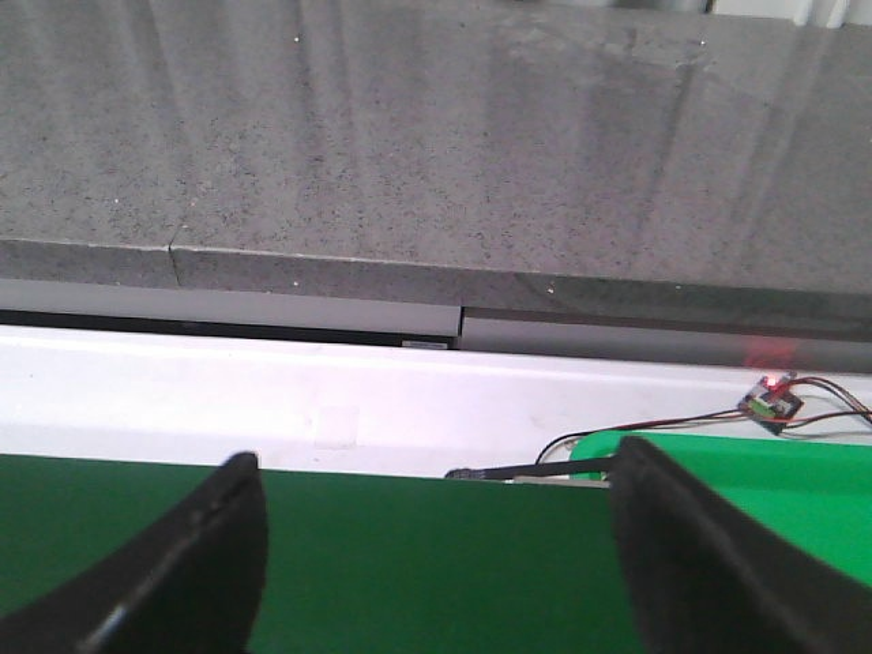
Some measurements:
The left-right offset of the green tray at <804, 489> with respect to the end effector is 10 inches right.
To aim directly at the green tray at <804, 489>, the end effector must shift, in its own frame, down.
